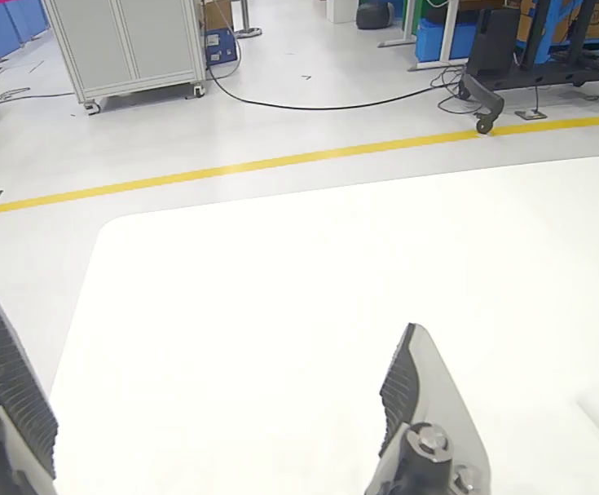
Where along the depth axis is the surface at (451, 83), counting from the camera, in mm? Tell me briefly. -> The estimated depth of the surface at (451, 83) from the camera is 2676 millimetres.
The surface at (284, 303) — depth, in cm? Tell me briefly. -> The estimated depth of the surface at (284, 303) from the camera is 33.7 centimetres.
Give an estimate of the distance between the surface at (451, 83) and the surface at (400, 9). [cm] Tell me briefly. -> Measured in 3D, the distance from the surface at (451, 83) to the surface at (400, 9) is 175.7 centimetres.
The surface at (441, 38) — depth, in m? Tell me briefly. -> The depth of the surface at (441, 38) is 2.956 metres.
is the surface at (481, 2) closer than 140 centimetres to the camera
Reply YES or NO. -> NO
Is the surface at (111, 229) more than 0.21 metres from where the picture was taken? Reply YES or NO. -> YES
